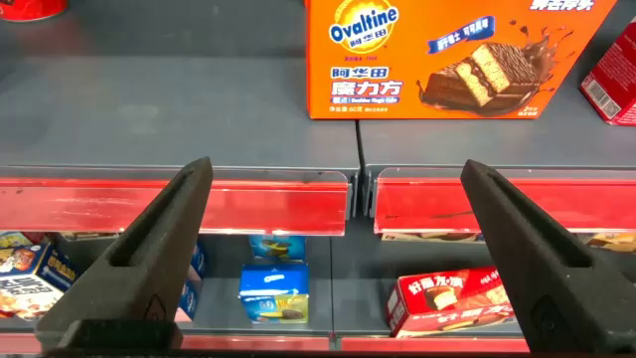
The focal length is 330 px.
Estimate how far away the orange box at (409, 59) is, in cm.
21.3
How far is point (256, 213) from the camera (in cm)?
22.4
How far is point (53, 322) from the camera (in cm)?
6.2
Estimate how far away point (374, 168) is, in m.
0.221
